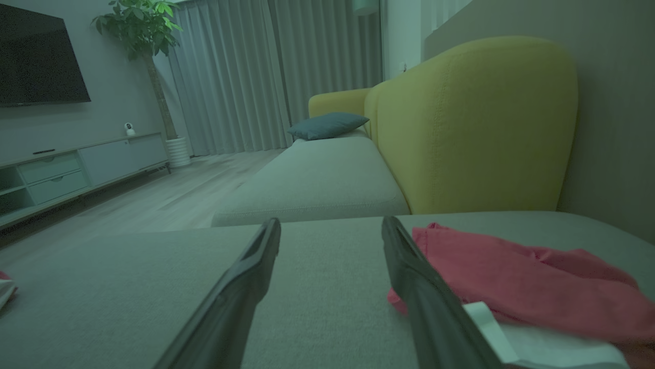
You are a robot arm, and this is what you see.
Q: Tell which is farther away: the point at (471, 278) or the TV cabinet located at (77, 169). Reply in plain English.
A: the TV cabinet located at (77, 169)
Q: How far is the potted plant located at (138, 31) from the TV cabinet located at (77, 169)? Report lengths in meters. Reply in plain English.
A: About 1.78 m.
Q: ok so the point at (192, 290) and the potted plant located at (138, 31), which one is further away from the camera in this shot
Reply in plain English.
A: The more distant is the potted plant located at (138, 31).
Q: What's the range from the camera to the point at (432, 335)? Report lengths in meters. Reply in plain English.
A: I'd estimate 0.06 m.
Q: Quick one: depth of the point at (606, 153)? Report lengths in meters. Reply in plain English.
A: Estimated at 0.45 m.
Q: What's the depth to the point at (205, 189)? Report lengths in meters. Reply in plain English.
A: That's 2.18 m.
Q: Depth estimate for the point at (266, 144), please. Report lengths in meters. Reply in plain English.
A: Somewhere near 3.87 m.
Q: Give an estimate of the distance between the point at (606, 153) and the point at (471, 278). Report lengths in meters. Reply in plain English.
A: Somewhere around 0.47 m.
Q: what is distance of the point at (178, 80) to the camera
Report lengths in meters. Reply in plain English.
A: About 3.60 m from the camera.
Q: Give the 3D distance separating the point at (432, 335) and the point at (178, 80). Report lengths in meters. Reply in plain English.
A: Roughly 4.55 m in a straight line.
